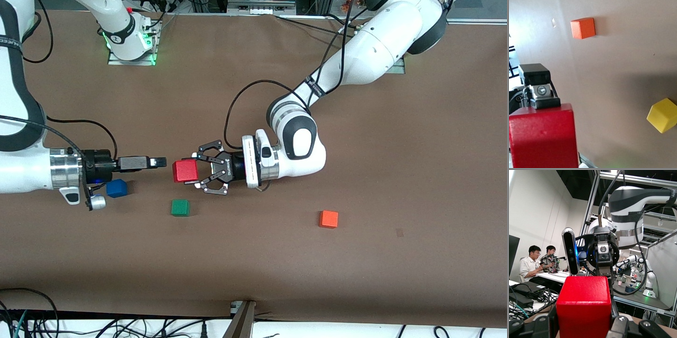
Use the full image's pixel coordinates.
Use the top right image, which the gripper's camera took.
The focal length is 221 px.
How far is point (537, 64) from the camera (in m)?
0.24
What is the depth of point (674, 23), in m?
0.41
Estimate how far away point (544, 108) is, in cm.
17.8
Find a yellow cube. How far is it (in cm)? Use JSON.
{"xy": [664, 115], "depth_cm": 44.8}
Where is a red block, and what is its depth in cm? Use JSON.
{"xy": [542, 140], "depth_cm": 16.3}
